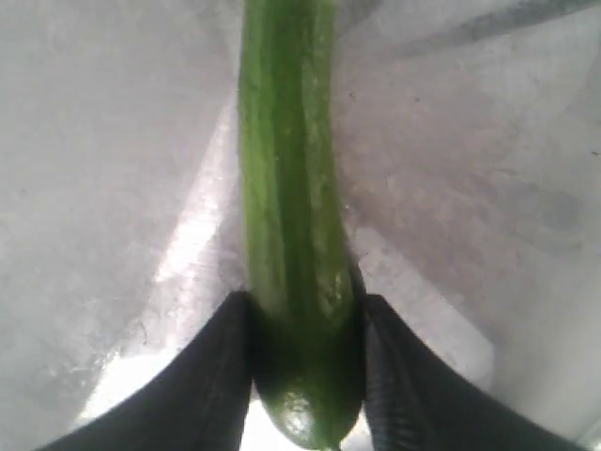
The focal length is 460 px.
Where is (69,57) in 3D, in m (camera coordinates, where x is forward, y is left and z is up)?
(0.140, 0.069, 0.044)

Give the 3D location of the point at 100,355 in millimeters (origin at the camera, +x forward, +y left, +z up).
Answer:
(137, 58, -44)

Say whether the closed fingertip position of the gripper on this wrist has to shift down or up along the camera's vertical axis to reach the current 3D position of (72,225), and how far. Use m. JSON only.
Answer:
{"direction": "up", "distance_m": 0.025}

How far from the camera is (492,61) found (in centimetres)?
13.3

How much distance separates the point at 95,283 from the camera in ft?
0.454

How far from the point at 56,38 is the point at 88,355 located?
9.5 centimetres

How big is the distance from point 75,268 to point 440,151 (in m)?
0.113

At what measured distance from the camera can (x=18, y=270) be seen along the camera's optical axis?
0.140m

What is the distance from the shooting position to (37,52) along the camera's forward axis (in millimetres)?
141

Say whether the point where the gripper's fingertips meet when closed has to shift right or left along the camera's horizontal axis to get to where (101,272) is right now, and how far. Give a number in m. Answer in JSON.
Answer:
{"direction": "left", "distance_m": 0.060}

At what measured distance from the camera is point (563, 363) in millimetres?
132

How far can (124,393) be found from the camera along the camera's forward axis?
13.7 centimetres

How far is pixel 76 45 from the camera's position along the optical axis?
140 millimetres

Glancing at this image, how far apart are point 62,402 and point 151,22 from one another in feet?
0.376

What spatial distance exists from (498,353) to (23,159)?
0.151 metres

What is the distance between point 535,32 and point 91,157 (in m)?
0.134

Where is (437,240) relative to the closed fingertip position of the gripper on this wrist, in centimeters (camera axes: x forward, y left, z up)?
(1.3, -3.8, 2.2)

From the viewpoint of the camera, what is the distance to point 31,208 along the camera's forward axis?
5.54 inches

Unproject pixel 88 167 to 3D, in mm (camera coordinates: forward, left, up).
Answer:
(141, 63, 11)

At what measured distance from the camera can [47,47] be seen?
0.140 meters

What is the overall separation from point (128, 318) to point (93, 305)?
1.1cm

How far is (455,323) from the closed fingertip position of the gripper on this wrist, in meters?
0.045
